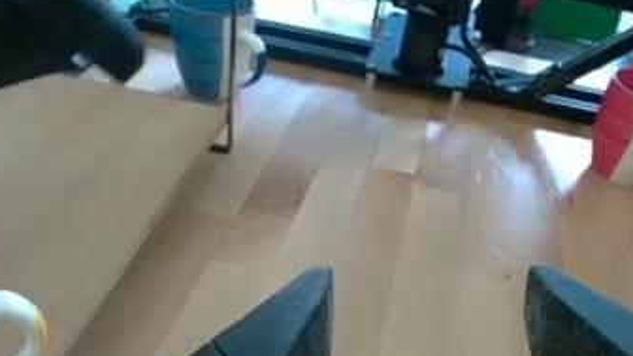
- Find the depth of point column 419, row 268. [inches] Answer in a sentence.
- The camera sees point column 419, row 268 at a depth of 19.4 inches.
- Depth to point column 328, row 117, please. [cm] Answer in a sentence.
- From the viewpoint of this photo, point column 328, row 117 is 67.7 centimeters away.
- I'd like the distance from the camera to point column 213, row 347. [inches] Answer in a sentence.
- Looking through the camera, point column 213, row 347 is about 2.9 inches away.
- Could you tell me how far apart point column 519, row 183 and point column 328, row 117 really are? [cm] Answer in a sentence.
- The direct distance between point column 519, row 183 and point column 328, row 117 works out to 21.7 centimeters.
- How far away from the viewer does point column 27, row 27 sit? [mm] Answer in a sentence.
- Point column 27, row 27 appears at a camera distance of 277 millimeters.
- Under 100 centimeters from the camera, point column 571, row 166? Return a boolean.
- true
